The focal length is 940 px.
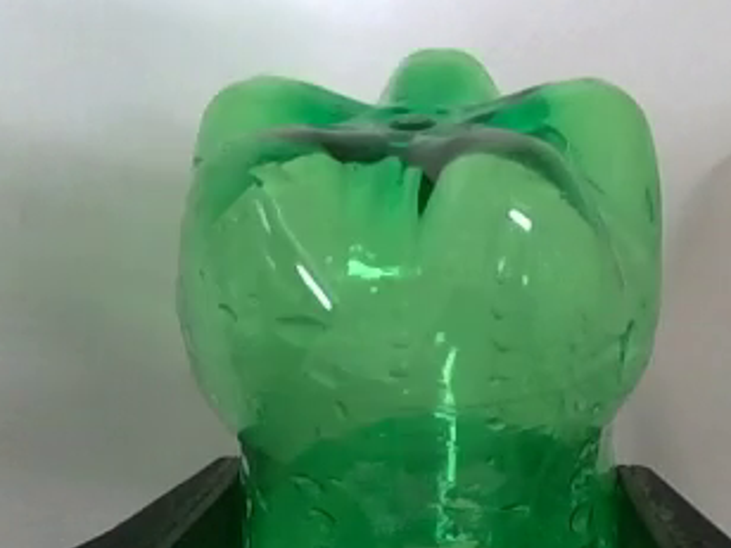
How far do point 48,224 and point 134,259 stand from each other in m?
0.02

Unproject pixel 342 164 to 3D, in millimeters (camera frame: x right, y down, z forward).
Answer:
(-2, -12, 107)

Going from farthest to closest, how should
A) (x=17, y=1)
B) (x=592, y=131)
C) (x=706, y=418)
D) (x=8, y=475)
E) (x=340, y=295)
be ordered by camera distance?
(x=706, y=418) → (x=8, y=475) → (x=17, y=1) → (x=592, y=131) → (x=340, y=295)

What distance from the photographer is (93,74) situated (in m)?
0.23

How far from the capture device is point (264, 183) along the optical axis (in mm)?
105

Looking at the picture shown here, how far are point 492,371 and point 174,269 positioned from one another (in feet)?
0.49

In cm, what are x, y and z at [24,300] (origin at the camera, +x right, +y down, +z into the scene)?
(-8.2, 0.7, 23.6)

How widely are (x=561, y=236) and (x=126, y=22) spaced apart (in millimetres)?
152

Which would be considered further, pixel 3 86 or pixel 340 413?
pixel 3 86

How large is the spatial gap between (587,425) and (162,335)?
153 millimetres

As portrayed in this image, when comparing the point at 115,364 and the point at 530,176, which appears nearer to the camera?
the point at 530,176

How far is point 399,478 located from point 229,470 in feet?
0.12

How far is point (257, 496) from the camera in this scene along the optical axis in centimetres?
12.0

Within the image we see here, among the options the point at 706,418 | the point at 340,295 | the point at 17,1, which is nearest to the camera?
the point at 340,295

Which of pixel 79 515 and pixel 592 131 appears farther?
pixel 79 515

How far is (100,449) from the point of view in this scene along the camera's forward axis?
249 millimetres

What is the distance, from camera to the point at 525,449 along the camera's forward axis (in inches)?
4.33

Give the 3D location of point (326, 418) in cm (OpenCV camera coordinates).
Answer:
(-0.4, 1.7, 10.7)

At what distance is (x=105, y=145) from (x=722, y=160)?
0.573ft

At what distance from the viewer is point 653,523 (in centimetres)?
10.8

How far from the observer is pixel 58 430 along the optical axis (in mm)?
245

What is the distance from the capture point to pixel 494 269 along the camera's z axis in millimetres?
104

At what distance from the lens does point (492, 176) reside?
10.6 centimetres
